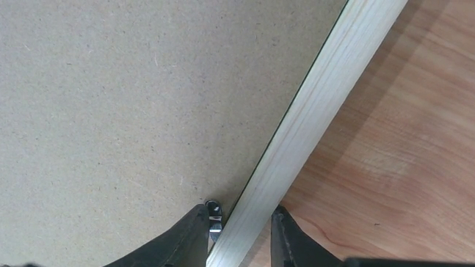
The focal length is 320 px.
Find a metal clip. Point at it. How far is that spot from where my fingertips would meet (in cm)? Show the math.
Where the fingertips would meet: pixel (235, 212), depth: about 14.9 cm
Metal clip: pixel (214, 220), depth: about 14.8 cm
Ahead = object depth - fingertip depth = 14.8 - 14.9 = -0.1 cm
Right of the fingertips: about -1.0 cm
Down from the fingertips: about 0.4 cm
Total distance = sqrt(ahead^2 + right^2 + down^2) = sqrt((-0.1)^2 + (-1.0)^2 + 0.4^2) = 1.1 cm
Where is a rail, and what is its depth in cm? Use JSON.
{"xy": [321, 81], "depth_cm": 10.6}
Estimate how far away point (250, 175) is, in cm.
13.9
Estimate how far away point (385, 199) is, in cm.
13.8
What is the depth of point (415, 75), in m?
0.115
